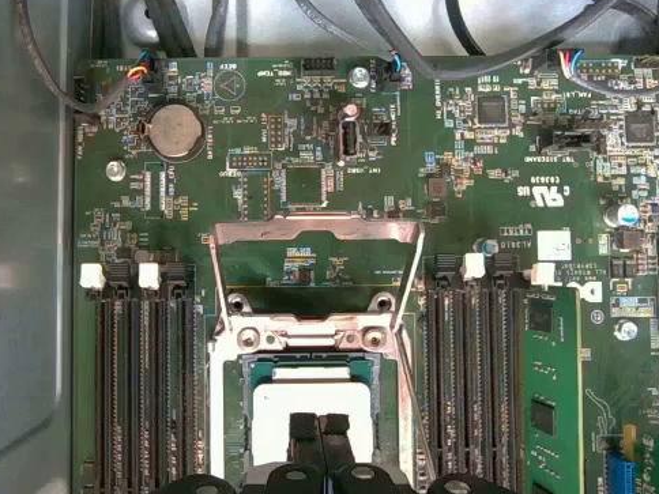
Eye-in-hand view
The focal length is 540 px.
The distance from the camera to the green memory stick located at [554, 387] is 188 mm.
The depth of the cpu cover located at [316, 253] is 206 mm.
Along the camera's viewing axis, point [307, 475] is 113 mm out.
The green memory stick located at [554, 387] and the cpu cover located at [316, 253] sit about 94 mm from each other.
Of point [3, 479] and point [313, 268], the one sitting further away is point [313, 268].
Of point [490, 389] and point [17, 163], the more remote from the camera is point [490, 389].
